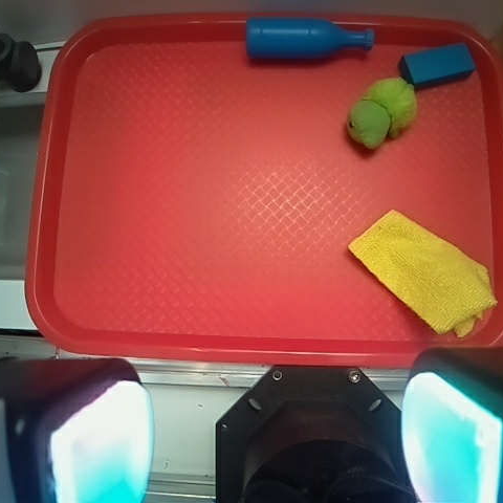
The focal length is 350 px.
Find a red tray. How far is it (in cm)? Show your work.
Location: (206, 314)
Edges: (272, 364), (281, 64)
Size in pixels = √((281 − 272)² + (364 − 64)²) = 300 px
Actual size ≈ 26.6 cm
Distance from the camera = focal length × actual size ÷ size in pixels = 350 × 26.6 ÷ 300 = 31.0 cm
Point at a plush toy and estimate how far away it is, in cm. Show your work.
Location: (381, 111)
Edges: (355, 140), (410, 85)
Size in pixels = √((410 − 355)² + (140 − 85)²) = 78 px
Actual size ≈ 6.5 cm
Distance from the camera = focal length × actual size ÷ size in pixels = 350 × 6.5 ÷ 78 = 29.2 cm
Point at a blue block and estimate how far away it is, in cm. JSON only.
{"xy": [437, 65], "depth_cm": 29.4}
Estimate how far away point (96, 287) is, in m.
0.299
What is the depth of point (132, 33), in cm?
30.9
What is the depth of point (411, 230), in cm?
28.8
